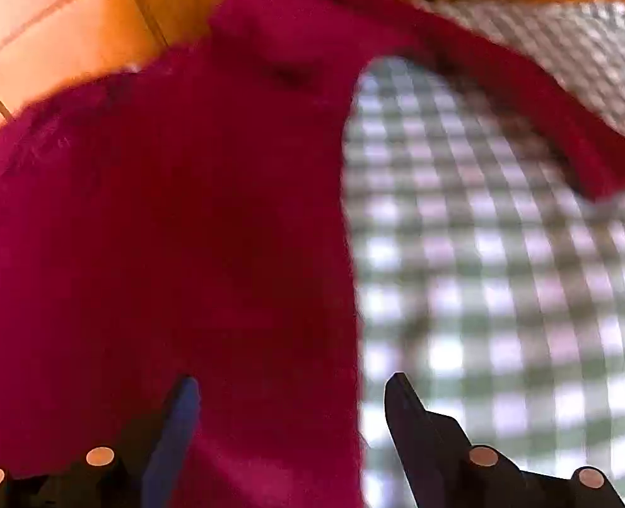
the crimson knit long-sleeved garment located at (142, 268) depth from viewpoint = 21.9 cm
